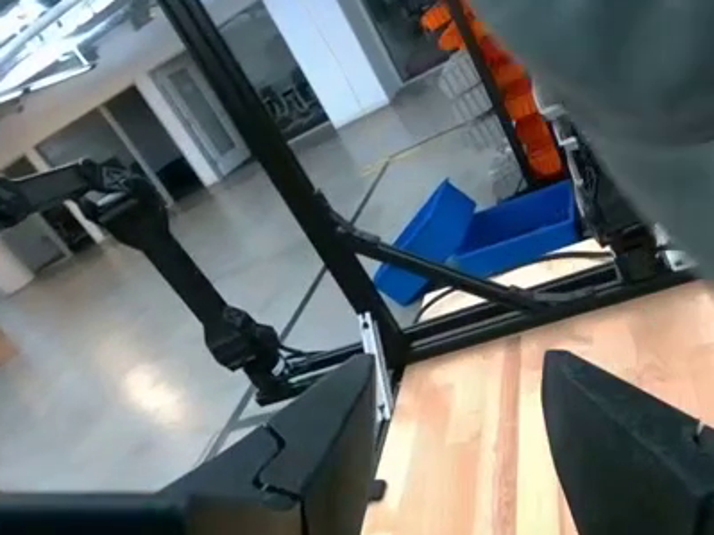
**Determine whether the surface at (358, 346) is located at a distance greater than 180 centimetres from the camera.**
nope

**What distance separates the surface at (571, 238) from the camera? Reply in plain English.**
The camera is separated from the surface at (571, 238) by 235.1 centimetres.

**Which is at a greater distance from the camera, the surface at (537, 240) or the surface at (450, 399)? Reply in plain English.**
Of the pair the surface at (537, 240) and the surface at (450, 399), the one farther out is the surface at (537, 240).

